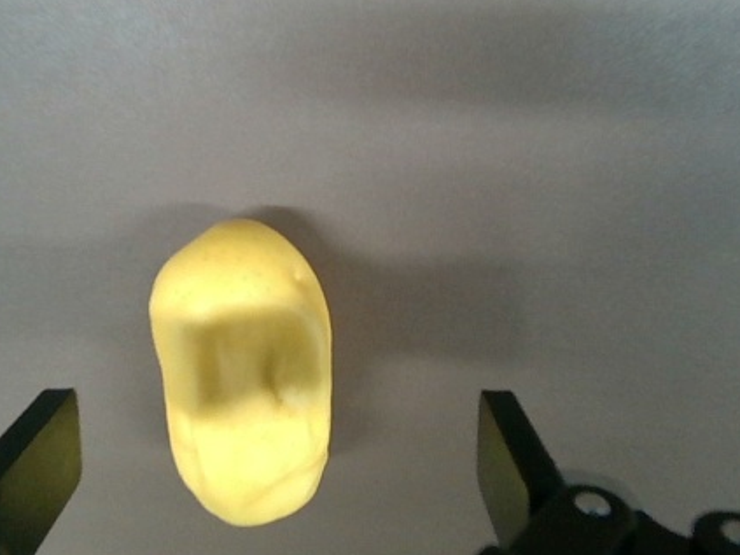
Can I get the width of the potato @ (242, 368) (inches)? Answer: About 1.9 inches.
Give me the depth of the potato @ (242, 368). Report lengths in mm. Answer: About 181 millimeters.
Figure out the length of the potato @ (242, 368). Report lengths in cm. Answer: About 8.6 centimeters.
